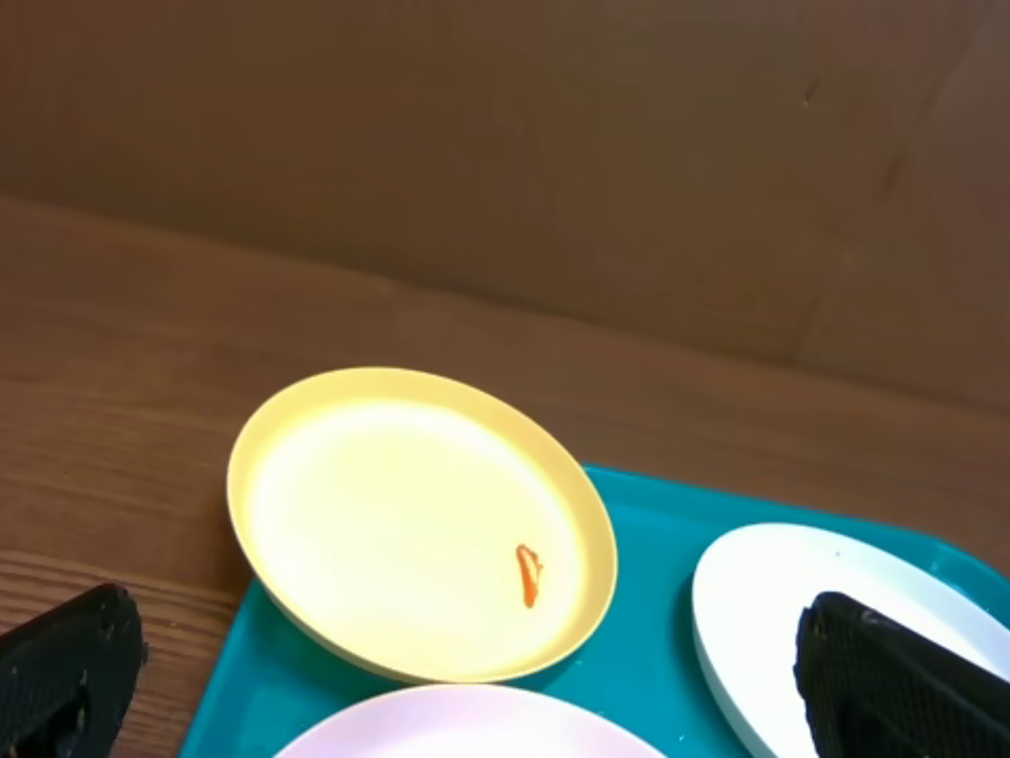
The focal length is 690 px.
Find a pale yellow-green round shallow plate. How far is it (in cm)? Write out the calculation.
Position in the image: (409, 495)
Opposite edges: (234, 525), (609, 525)
Size in pixels = 609 - 234 = 375 px
Physical size ≈ 17.7 cm
Depth = focal length · physical size / size in pixels = 690 · 17.7 / 375 = 32.6 cm
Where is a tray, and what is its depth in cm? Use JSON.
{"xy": [283, 683], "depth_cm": 25.8}
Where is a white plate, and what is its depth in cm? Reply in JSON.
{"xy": [773, 565], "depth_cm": 36.3}
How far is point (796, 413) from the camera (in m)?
0.551
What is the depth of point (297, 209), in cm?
58.9
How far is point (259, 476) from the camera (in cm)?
30.7
